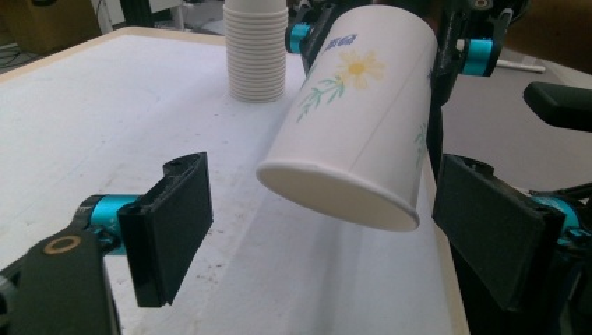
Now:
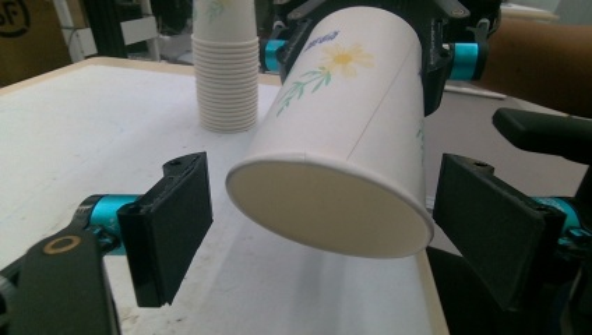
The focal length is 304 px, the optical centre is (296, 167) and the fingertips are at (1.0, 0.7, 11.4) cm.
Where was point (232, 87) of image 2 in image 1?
[261, 57]
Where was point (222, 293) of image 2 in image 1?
[255, 245]
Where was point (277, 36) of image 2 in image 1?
[302, 19]
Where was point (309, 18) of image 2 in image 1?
[333, 3]
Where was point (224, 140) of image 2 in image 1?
[252, 109]
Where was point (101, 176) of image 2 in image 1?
[143, 140]
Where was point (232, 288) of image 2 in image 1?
[264, 241]
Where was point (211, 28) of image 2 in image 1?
out of view
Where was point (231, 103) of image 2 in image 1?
[260, 74]
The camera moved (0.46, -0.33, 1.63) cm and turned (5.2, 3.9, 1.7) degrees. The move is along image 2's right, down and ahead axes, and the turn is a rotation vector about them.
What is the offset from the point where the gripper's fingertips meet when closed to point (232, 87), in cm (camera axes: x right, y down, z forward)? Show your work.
Same point in image 1: (261, 57)
Lens distortion: small
Corrected for the turn = (261, 57) rotated by (-5.2, -3.9, -1.7) degrees = (238, 88)
Shift in x = 238 - 232 = 6 px, too small to triangulate
Estimated depth ≈ 32.8 cm
Right of the camera = (x - centre x) * depth / focal length = (232 - 296) * 32.8 / 304 = -6.9 cm
Down from the camera = (y - centre y) * depth / focal length = (87 - 167) * 32.8 / 304 = -8.6 cm
From the fingertips = (right, down, depth) - fingertips = (-6.9, -8.6, 32.8) - (1.0, 0.7, 11.4) = (-7.9, -9.3, 21.4) cm
Between the fingers? no
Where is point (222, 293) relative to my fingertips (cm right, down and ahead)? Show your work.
Same point in image 1: (255, 245)
Lens distortion: small, but the parallax is too slight for a reliable depth
Estimated depth ≈ 18.5 cm
Right of the camera = (x - centre x) * depth / focal length = (222 - 296) * 18.5 / 304 = -4.5 cm
Down from the camera = (y - centre y) * depth / focal length = (293 - 167) * 18.5 / 304 = 7.7 cm
From the fingertips = (right, down, depth) - fingertips = (-4.5, 7.7, 18.5) - (1.0, 0.7, 11.4) = (-5.5, 7.0, 7.1) cm
Between the fingers? no
